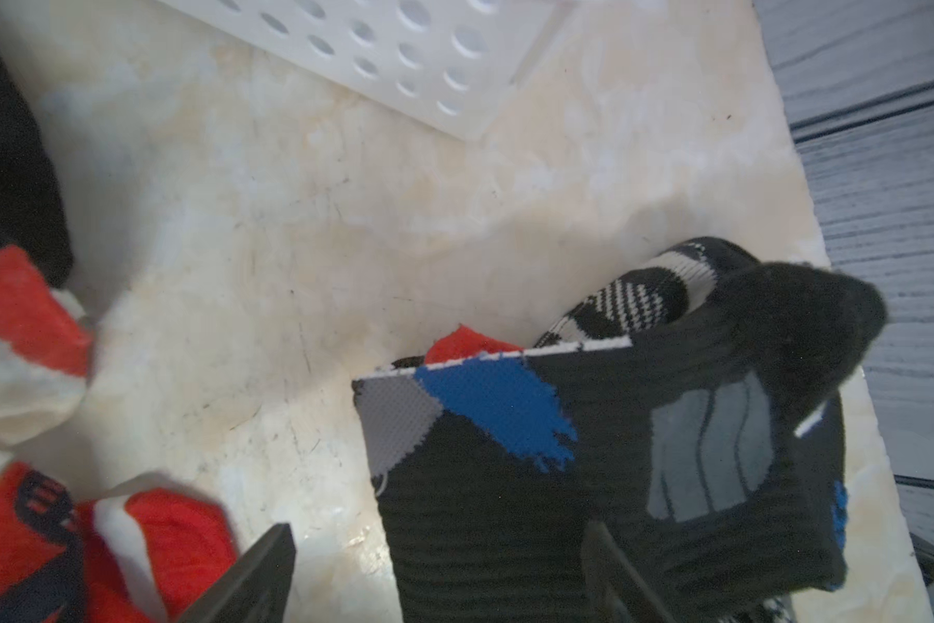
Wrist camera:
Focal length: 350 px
gripper line to the black patterned sock near <668, 437>, vertical (wrist cam) - up: 0.020 m
claw tip to the white perforated plastic basket near <439, 59> distance - 0.118 m
left or right from the fingertips to the black patterned sock near <668, 437> - right
the black patterned sock near <668, 437> forward separation from the jaw tips along the gripper's pointing direction - 0.012 m
